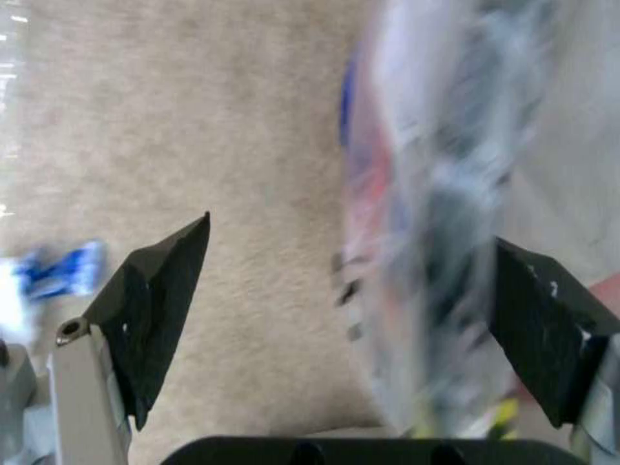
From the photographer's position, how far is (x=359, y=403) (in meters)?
0.379

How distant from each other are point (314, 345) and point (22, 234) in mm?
337

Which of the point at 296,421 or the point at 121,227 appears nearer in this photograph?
the point at 121,227

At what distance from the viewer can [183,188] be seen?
33.1 centimetres

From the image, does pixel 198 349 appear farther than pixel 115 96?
Yes

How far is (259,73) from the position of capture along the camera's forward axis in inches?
12.26

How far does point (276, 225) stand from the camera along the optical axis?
1.101 feet

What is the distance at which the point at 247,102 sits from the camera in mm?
316

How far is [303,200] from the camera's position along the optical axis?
13.03 inches

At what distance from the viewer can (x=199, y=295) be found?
1.149ft

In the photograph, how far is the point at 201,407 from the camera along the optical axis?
0.375 meters

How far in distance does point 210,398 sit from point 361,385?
0.590 ft

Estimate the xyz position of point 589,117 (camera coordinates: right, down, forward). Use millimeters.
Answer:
(295, -90, 329)

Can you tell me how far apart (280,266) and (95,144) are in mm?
215

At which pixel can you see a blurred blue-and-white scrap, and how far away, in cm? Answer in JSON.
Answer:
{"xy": [58, 271], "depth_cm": 33.2}

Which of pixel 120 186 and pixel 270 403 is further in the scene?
pixel 270 403

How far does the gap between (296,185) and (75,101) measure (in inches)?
9.21

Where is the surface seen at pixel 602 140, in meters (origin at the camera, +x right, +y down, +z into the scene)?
(0.314, -0.073, 0.334)

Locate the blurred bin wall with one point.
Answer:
[439,213]
